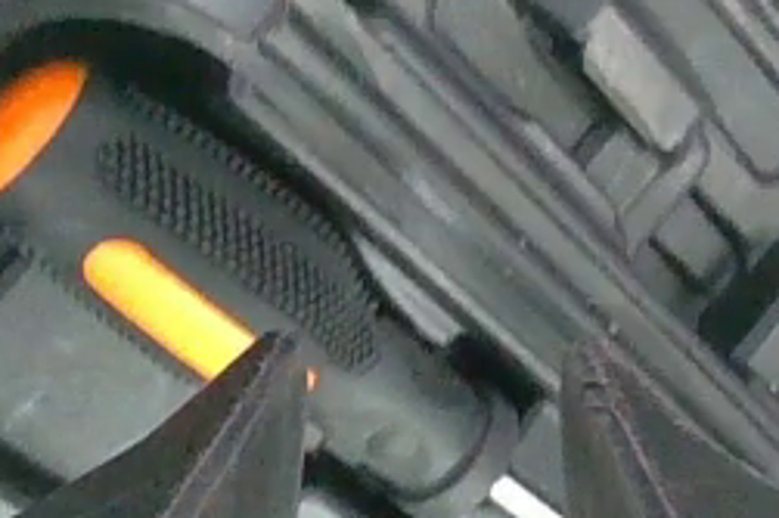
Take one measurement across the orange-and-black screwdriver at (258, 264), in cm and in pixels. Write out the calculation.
True span ≈ 3.1 cm
Endpoints: (183, 368), (304, 202)
Apparent span = √((304 − 183)² + (368 − 202)²) = 205 px
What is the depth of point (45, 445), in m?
0.17
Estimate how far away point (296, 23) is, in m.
0.17
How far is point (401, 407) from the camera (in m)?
0.19
